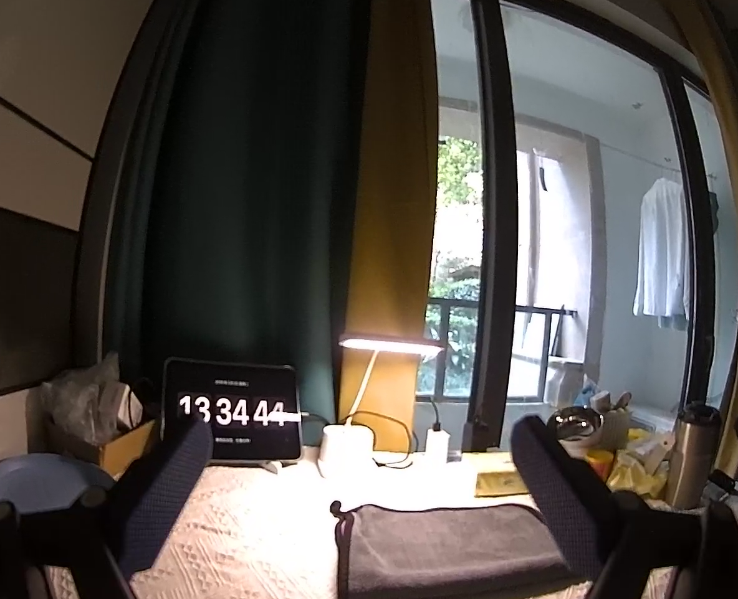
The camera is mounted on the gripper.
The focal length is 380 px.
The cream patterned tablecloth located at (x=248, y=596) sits 0.272 m from the camera.
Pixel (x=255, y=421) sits 0.624 m from the camera.
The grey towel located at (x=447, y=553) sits 0.376 m from the camera.
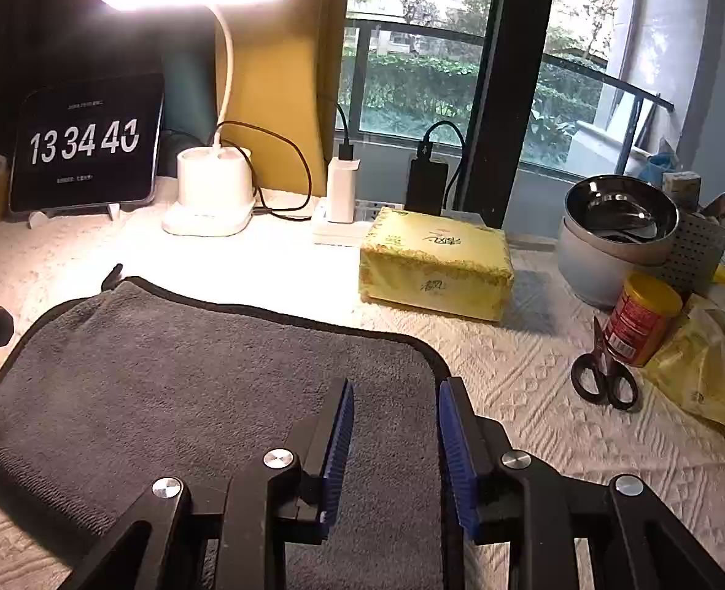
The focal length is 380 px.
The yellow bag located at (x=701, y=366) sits 0.197 m from the camera.
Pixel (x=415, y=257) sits 0.280 m from the camera.
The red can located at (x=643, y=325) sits 0.237 m from the camera.
